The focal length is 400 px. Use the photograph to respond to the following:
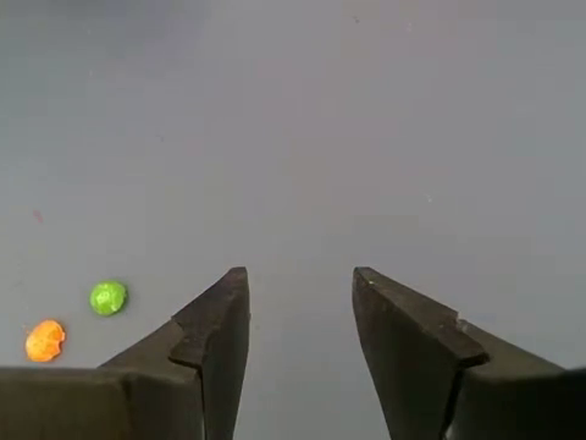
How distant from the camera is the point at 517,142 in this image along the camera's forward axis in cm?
18.6

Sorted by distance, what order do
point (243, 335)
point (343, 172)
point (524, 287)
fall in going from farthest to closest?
point (343, 172), point (524, 287), point (243, 335)

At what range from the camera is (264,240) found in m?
0.17

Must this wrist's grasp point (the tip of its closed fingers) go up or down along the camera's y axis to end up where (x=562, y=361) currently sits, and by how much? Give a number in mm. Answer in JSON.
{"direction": "down", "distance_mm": 31}

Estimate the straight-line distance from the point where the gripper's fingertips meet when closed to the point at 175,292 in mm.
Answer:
77

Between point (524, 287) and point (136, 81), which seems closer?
point (524, 287)

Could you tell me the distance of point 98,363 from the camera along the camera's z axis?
0.15 m

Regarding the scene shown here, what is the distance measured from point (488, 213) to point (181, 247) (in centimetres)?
13.3

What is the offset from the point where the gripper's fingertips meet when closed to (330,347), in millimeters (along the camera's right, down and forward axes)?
(12, 29, 43)

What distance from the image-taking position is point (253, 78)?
21.3 centimetres

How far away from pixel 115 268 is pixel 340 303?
0.327 feet

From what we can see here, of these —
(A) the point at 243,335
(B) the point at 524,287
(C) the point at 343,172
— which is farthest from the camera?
(C) the point at 343,172

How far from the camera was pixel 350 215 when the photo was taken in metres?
0.18

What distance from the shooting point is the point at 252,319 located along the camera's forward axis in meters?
0.16

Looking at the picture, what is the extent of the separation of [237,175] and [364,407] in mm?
112

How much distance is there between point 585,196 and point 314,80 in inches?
5.25

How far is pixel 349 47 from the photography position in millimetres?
218

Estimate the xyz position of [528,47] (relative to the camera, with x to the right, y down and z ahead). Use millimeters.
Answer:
(119, -88, 210)

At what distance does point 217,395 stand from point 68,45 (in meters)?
0.25

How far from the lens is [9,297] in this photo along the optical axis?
0.552ft

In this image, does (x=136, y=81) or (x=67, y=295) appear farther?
(x=136, y=81)

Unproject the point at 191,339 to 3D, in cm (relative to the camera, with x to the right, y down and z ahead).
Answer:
(-1.7, 2.0, 6.6)

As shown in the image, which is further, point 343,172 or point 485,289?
point 343,172

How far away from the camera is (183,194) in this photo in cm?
18.6

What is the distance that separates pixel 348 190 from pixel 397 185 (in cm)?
2.2

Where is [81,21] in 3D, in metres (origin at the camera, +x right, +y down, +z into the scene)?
(-0.136, -0.127, 0.243)

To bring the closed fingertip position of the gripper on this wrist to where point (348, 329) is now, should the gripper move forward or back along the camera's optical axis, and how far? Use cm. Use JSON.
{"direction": "forward", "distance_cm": 4.6}
